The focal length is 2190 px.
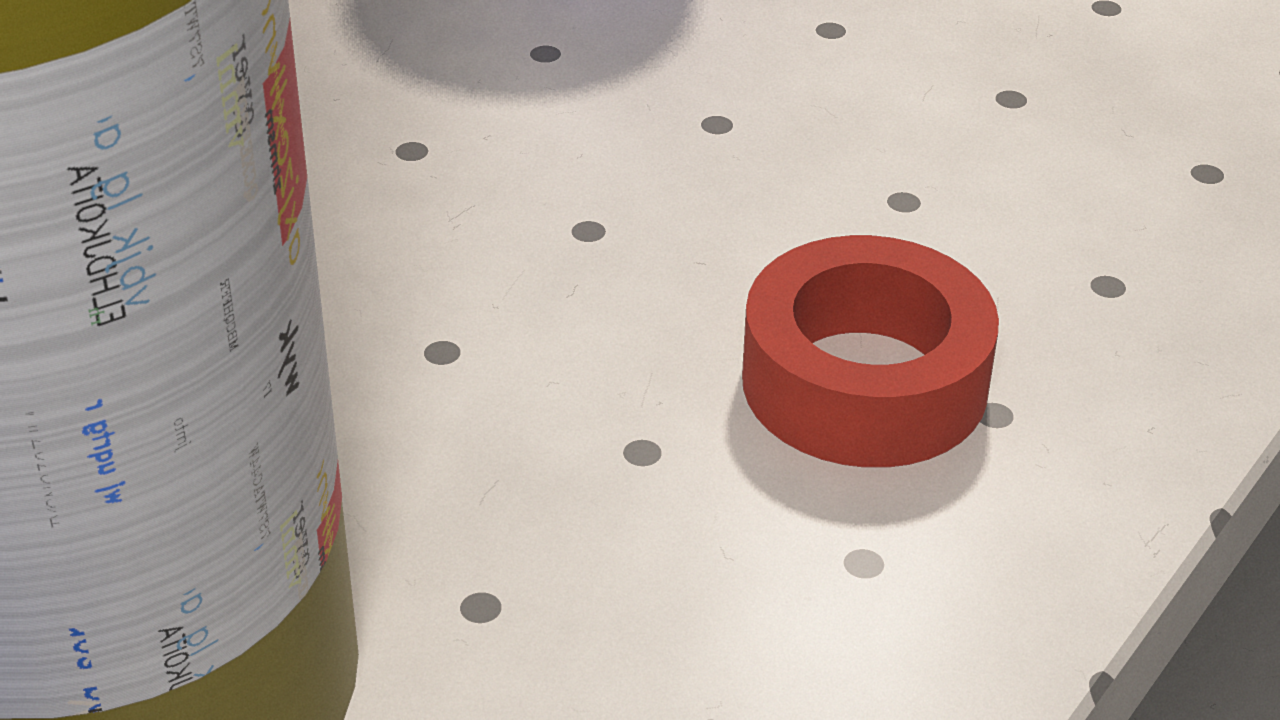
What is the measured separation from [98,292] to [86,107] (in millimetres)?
28

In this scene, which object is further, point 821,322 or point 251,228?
point 821,322

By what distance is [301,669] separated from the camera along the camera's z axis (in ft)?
1.187

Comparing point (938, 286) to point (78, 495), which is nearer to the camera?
point (78, 495)

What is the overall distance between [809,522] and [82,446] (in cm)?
16.6

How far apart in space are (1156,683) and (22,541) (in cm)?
100.6

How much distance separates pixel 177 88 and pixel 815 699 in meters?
0.172

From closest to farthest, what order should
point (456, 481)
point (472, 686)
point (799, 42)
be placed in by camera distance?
point (472, 686)
point (456, 481)
point (799, 42)

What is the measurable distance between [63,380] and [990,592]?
18.9cm

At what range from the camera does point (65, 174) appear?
0.274 m

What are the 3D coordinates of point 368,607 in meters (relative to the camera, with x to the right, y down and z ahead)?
(-0.050, 0.046, 0.406)

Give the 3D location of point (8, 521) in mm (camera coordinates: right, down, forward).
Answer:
(-88, 23, 307)

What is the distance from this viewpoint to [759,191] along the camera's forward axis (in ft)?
1.655

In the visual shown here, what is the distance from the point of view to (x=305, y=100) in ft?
1.739

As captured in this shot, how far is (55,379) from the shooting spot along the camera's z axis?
0.960ft

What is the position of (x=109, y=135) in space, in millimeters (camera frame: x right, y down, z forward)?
(-66, -28, 274)

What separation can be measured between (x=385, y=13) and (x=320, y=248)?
0.097 metres

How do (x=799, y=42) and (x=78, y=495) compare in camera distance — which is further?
(x=799, y=42)

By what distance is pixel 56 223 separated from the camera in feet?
0.910

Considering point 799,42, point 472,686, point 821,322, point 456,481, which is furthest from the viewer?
point 799,42

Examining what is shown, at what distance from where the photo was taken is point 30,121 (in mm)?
267

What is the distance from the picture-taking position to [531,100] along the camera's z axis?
0.531 m

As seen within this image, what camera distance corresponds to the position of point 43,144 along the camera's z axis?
27.0 centimetres
